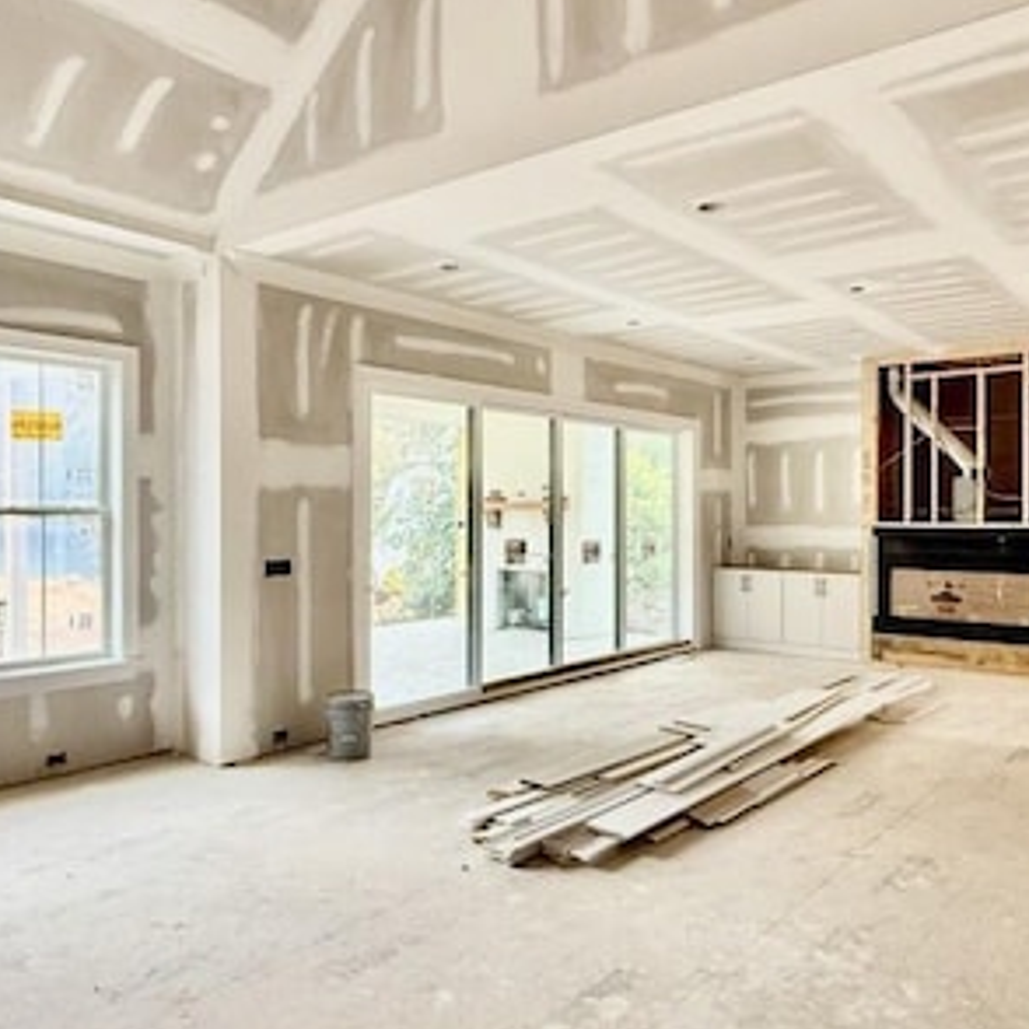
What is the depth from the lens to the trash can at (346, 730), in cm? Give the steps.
Edges: (349, 690), (349, 761)
Actual span across the view ≈ 39.6 cm
Span in pixels = 761 − 690 = 71 px
Focal length ≈ 960 px
Depth = focal length × actual span ÷ span in pixels = 960 × 39.6 ÷ 71 = 535.4 cm
